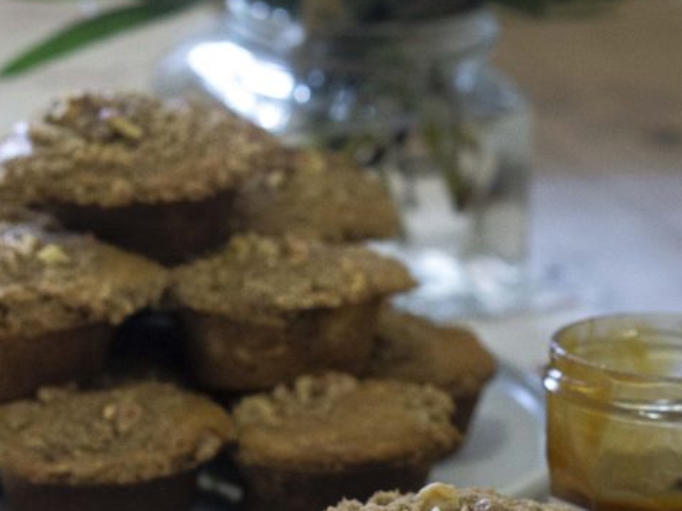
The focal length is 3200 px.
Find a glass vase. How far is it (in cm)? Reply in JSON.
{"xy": [391, 132], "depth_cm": 121.1}
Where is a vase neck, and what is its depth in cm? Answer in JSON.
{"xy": [361, 38], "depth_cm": 120.6}
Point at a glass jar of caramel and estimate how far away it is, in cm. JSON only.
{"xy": [668, 429], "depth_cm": 93.6}
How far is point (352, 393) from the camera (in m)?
1.02
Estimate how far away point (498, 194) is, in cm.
125.5
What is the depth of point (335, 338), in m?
1.02
